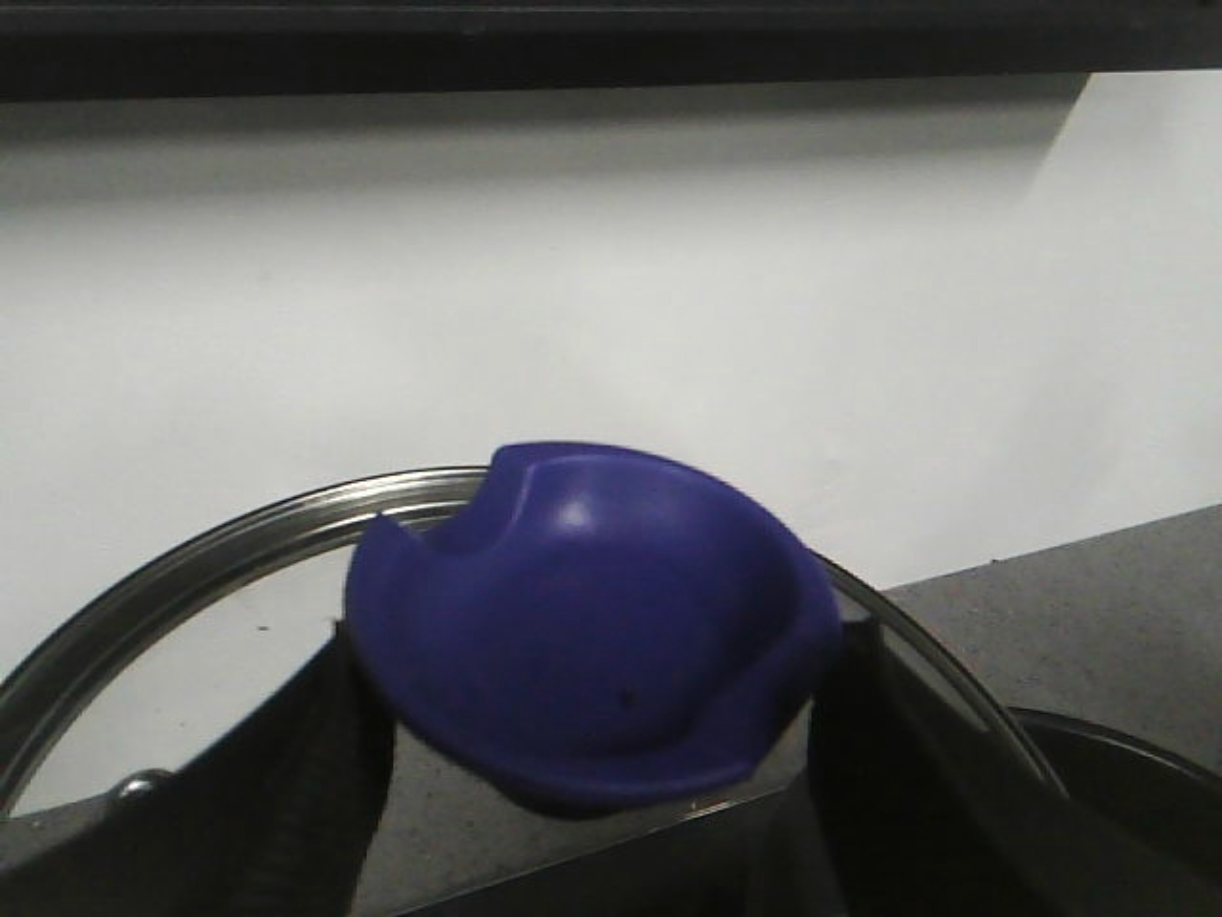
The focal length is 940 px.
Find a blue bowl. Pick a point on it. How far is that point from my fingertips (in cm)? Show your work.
Where the fingertips would meet: pixel (609, 688), depth ≈ 11.6 cm
Blue bowl: pixel (613, 631), depth ≈ 12.2 cm
Forward = object depth − fingertip depth = 12.2 − 11.6 = 0.6 cm
Right of the fingertips ≈ 0.1 cm
Down from the fingertips ≈ -0.6 cm
Distance = √(forward² + right² + down²) = √(0.6² + 0.1² + (-0.6)²) = 0.9 cm
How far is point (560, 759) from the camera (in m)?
0.105
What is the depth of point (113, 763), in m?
0.078
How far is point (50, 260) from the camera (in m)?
0.303
